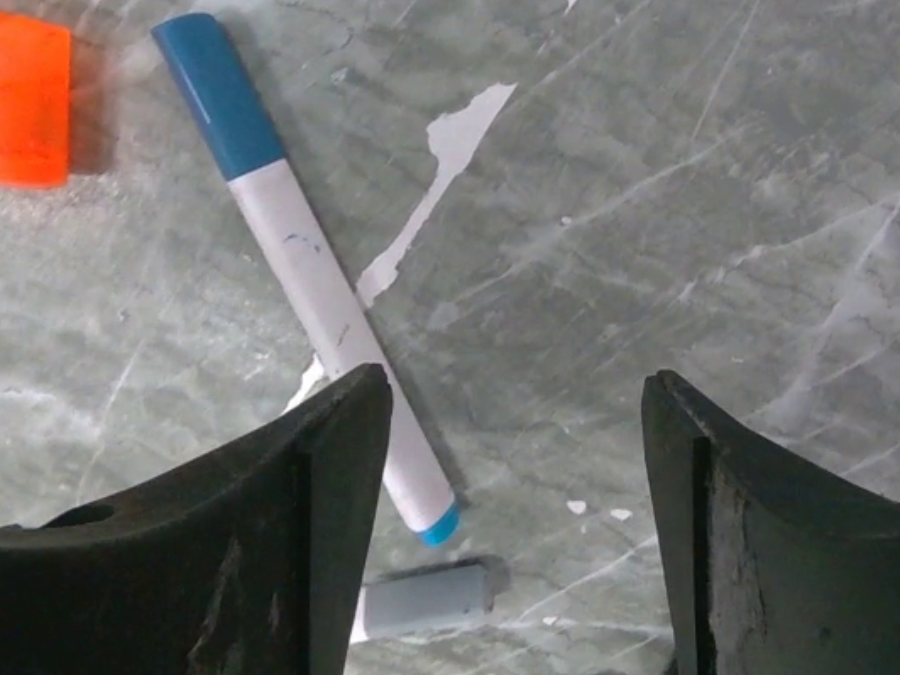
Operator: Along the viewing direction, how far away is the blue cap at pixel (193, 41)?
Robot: around 0.14 m
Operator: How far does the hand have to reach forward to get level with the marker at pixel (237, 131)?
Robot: around 0.03 m
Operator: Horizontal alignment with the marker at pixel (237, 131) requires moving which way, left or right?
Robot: left
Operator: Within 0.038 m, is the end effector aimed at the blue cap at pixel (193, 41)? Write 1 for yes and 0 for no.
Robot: 0
